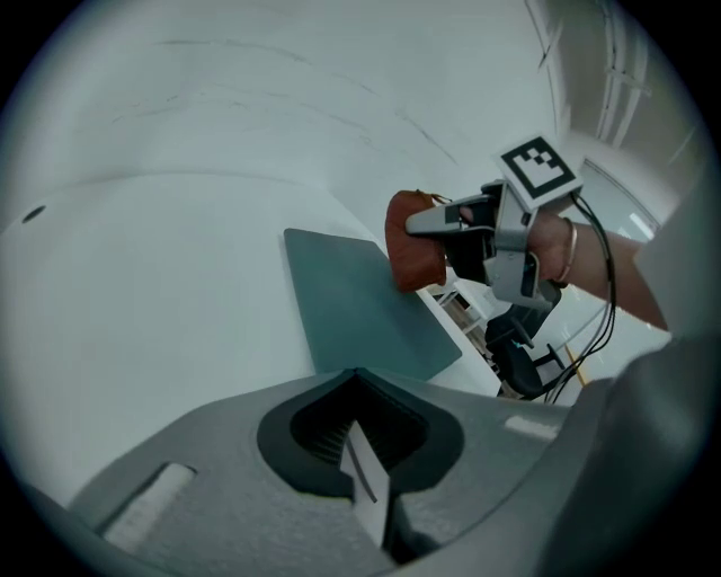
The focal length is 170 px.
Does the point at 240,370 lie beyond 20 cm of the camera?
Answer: Nope.
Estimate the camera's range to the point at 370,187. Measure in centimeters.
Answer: 54.0
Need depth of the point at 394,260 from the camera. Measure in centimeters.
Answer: 22.8
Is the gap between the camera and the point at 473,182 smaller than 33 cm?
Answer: Nope.
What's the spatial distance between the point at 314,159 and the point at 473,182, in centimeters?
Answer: 85.3
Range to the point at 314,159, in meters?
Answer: 0.395
